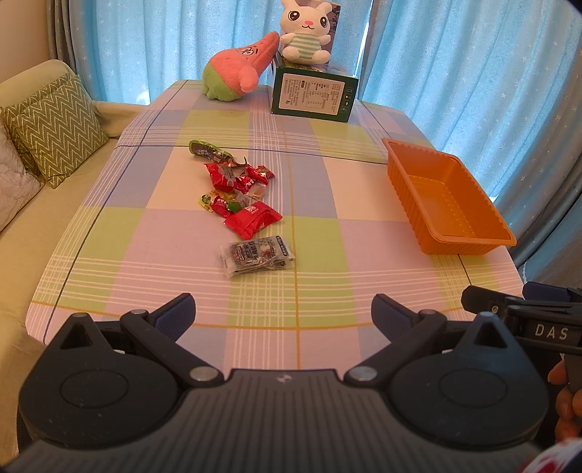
Depth estimate for the green box at 322,91, please. I need it in cm. Round it.
60 centimeters
Roughly how long would you say the red foil snack packet at 257,215 is? I need it in cm. Round it.
6 centimeters
need width of the red foil snack packet at 257,215
I need it in cm. Round it.
4 centimeters
Is the white rabbit plush at 306,25 farther from the camera than the red foil snack packet at 257,215, or is it the other way around?
The white rabbit plush
